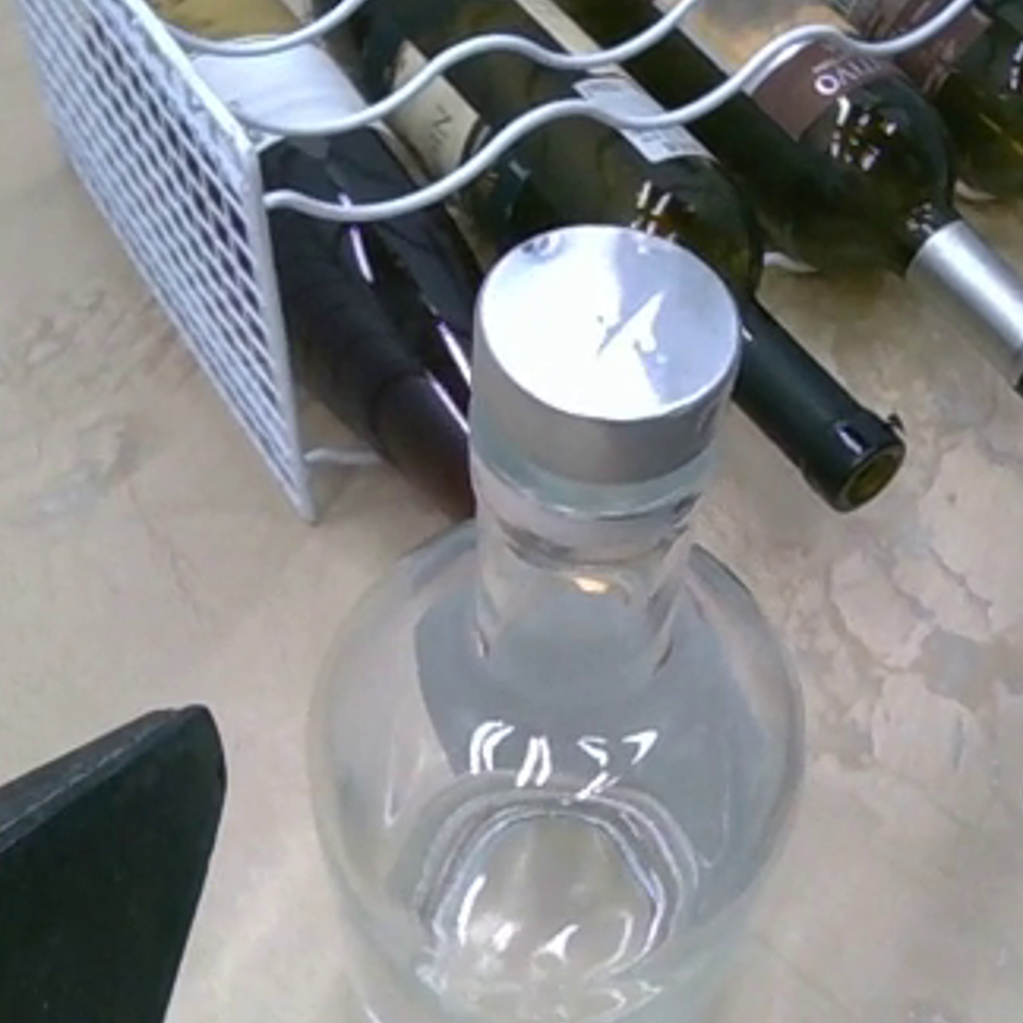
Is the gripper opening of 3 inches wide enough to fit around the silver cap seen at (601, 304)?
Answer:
Yep.
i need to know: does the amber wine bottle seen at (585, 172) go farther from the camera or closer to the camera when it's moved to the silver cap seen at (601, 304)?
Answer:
Closer.
